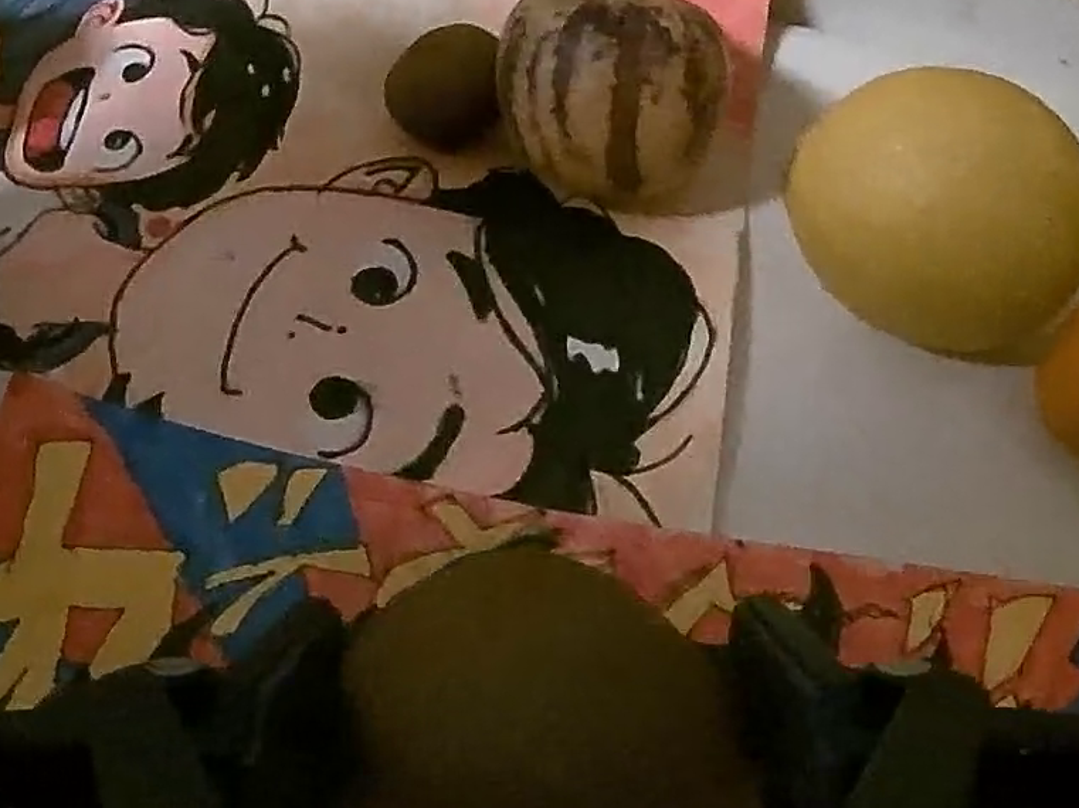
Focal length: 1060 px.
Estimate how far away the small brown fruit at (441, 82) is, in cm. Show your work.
Physical span ≈ 2.9 cm
Edge pixels: (439, 27), (444, 153)
Span in pixels = sqrt((444 - 439)^2 + (153 - 27)^2) = 126 px
Depth = focal length * physical span / span in pixels = 1060 * 2.9 / 126 = 24.4 cm
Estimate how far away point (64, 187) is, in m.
0.23
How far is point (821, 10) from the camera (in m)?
0.26
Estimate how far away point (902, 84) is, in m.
0.19
